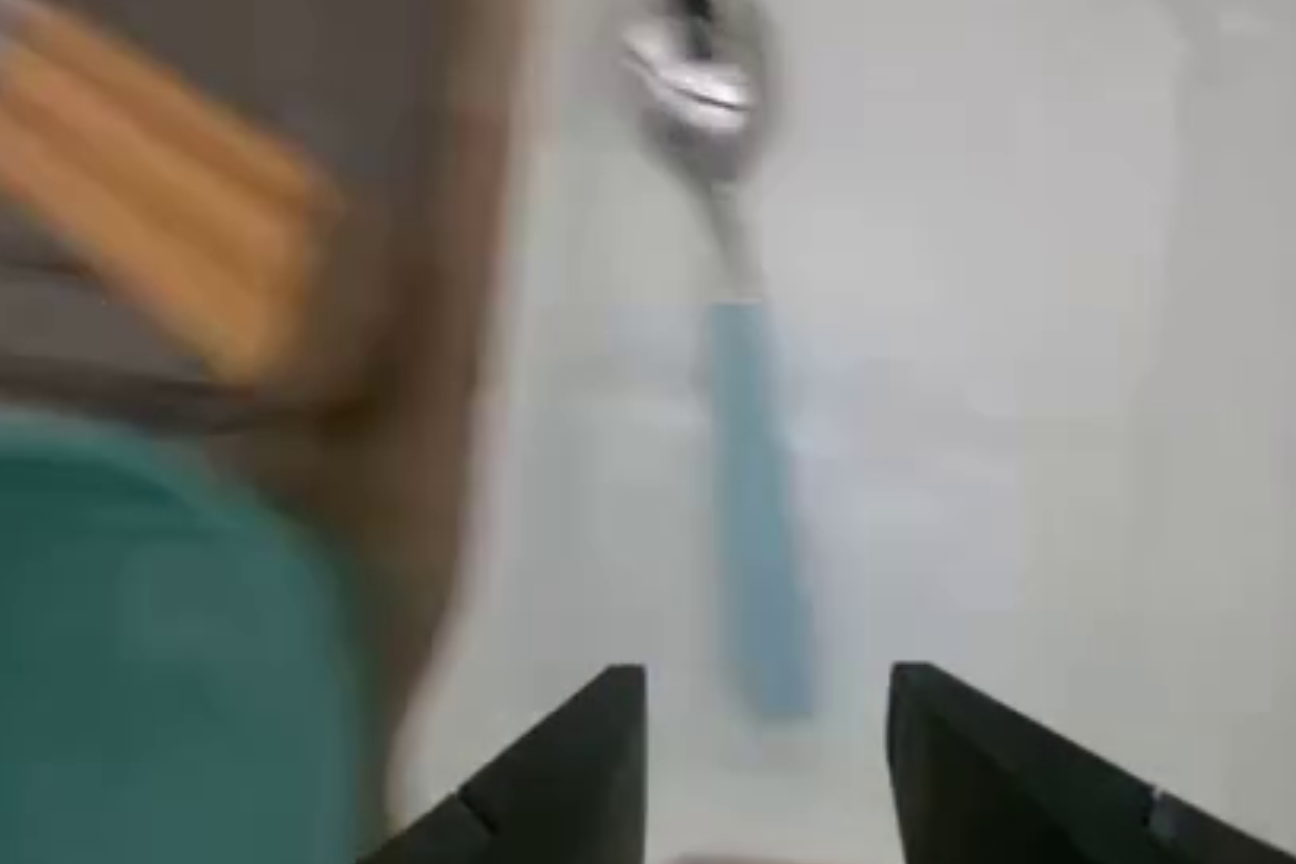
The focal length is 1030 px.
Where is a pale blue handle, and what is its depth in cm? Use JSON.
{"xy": [770, 633], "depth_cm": 22.5}
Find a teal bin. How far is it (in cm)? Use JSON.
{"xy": [7, 694], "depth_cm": 23.3}
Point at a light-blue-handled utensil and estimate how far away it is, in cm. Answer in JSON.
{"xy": [700, 58], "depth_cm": 21.0}
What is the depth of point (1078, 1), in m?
0.22
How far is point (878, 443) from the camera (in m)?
0.22
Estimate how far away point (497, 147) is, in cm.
22.6
